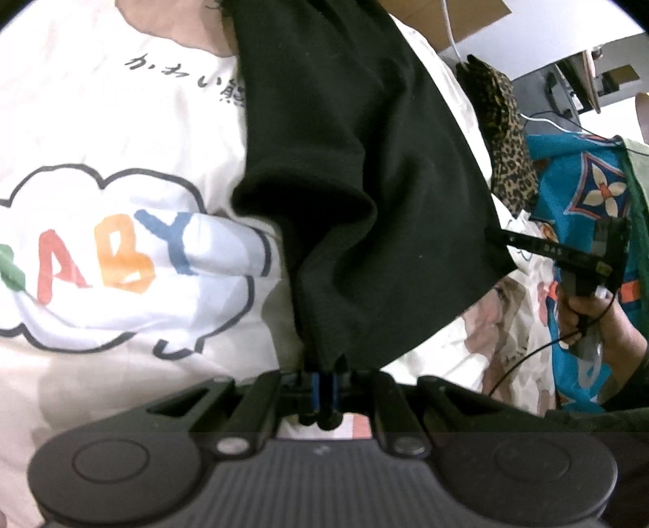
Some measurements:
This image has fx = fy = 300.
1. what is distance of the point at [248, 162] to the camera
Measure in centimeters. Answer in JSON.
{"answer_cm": 17.0}
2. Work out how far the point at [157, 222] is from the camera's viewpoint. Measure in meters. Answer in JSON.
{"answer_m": 0.131}
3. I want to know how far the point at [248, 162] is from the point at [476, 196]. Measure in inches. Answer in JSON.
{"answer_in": 11.3}
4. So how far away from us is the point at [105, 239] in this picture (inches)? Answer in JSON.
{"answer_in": 4.5}
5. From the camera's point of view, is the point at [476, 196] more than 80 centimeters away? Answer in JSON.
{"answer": false}
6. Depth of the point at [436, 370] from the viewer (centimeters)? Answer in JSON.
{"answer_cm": 24.5}
